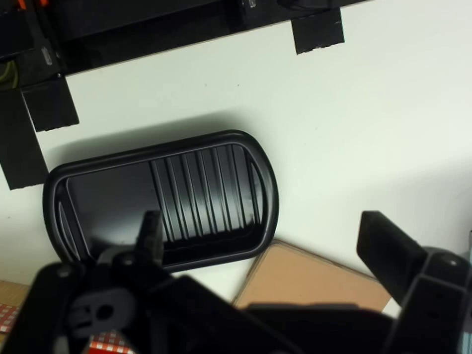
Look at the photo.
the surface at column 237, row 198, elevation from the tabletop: 0 cm
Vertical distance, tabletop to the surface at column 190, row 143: 3 cm
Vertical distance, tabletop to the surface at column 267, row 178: 3 cm
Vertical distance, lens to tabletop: 40 cm
